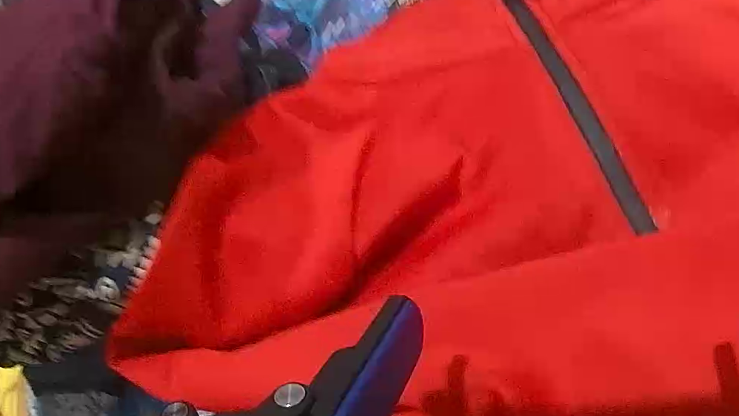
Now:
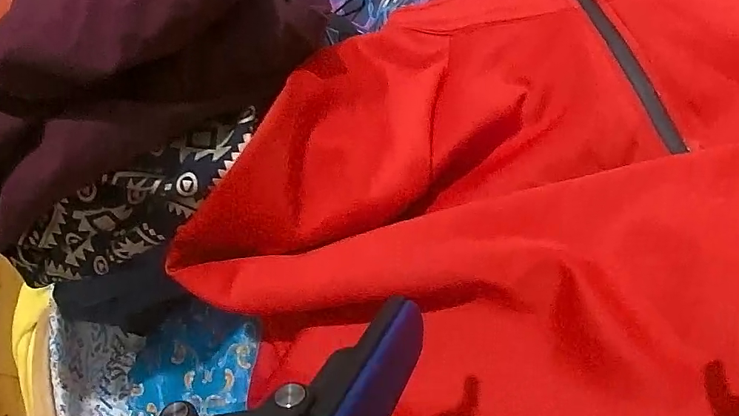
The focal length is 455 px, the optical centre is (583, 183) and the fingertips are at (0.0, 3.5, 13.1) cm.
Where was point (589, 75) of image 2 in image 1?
[537, 131]
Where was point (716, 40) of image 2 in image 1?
[692, 79]
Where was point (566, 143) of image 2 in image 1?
[509, 219]
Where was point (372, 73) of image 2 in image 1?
[291, 143]
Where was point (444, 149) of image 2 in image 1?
[369, 232]
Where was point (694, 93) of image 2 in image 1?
[664, 149]
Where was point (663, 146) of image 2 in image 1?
[623, 219]
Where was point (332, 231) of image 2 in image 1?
[253, 329]
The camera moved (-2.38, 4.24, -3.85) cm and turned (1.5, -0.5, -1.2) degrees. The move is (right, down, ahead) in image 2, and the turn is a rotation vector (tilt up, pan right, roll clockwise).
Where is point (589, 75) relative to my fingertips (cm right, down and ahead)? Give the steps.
Same point in image 1: (537, 131)
Lens distortion: small
Corrected for the turn = (537, 131) rotated by (-1.5, 0.5, 1.2) degrees = (542, 142)
Parallax in y = 142 − 75 = 67 px
Pixels from centre = 142 − 183 = -41 px
Depth = (focal length × move down − pixels from centre × move ahead) / parallax = (455 × 4.24 − (-41) × (-3.85)) / 67 = (1929.2 − 157.85) / 67 = 1771.35 / 67 = 26.4 cm
Right of the camera = (x − centre x) × depth / focal length = (589 − 583) × 26.4 / 455 = 0.3 cm
Down from the camera = (y − centre y) × depth / focal length = (75 − 183) × 26.4 / 455 = -6.3 cm
Offset = (right, down, depth) − fingertips = (0.3, -6.3, 26.4) − (0.0, 3.5, 13.1) = (0.3, -9.8, 13.3) cm
Between the fingers? no
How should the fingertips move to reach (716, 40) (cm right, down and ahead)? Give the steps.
Same point in image 1: (692, 79)
Lens distortion: too large to triangulate
Depth by eye ≈ 26.0 cm
Right of the camera ≈ 8.1 cm
Down from the camera ≈ -8.7 cm
Offset = (right, down, depth) − fingertips = (8.1, -8.7, 26.0) − (0.0, 3.5, 13.1) = (8.1, -12.2, 12.9) cm
Between the fingers? no
